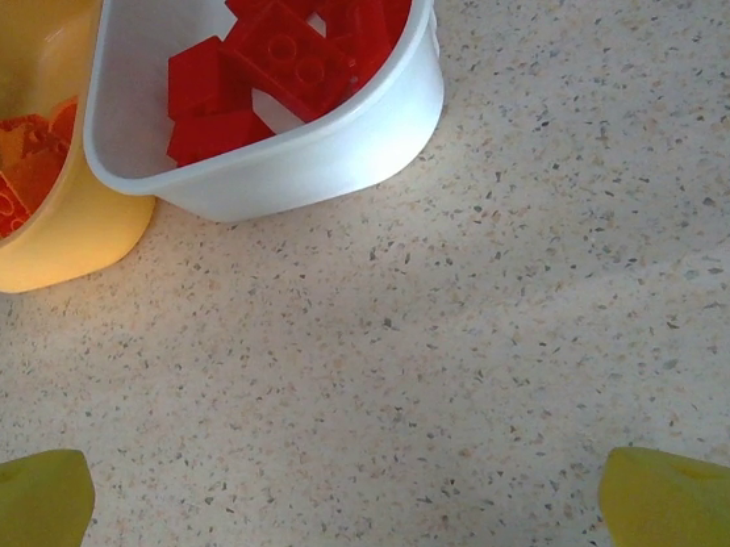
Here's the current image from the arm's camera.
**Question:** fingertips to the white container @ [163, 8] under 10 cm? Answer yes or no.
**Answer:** No

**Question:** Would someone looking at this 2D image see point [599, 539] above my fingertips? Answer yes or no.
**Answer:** No.

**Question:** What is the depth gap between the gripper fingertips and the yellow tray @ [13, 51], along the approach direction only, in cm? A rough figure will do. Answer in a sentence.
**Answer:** The approach-axis offset between the TCP and the yellow tray @ [13, 51] is 35 cm.

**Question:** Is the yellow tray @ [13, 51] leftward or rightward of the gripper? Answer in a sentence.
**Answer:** Compared with the jaws, the yellow tray @ [13, 51] is off to the left.

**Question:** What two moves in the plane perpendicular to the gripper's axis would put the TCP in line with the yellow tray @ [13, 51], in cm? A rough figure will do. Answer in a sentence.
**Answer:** To line the gripper up with the yellow tray @ [13, 51] in its own frame, it should move 24 cm left and 6 cm up.

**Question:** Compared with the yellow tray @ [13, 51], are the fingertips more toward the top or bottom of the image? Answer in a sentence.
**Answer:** The fingertips are nearer the bottom of the image than the yellow tray @ [13, 51].

